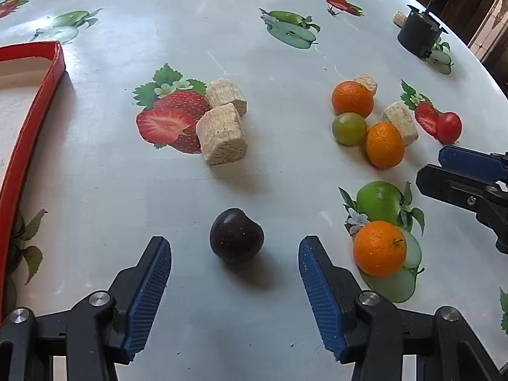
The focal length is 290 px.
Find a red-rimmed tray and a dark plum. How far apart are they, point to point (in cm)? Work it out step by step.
Red-rimmed tray: pixel (14, 165), depth: about 13.3 cm
Dark plum: pixel (237, 235), depth: about 14.0 cm
Gap across the image: about 13.4 cm
Depth gap = 14.0 - 13.3 = 0.7 cm
Distance = sqrt(gap across the image^2 + depth gap^2) = sqrt(13.4^2 + 0.7^2) = 13.4 cm
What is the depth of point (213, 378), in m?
0.117
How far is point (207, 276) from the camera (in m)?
0.147
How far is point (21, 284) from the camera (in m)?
0.121
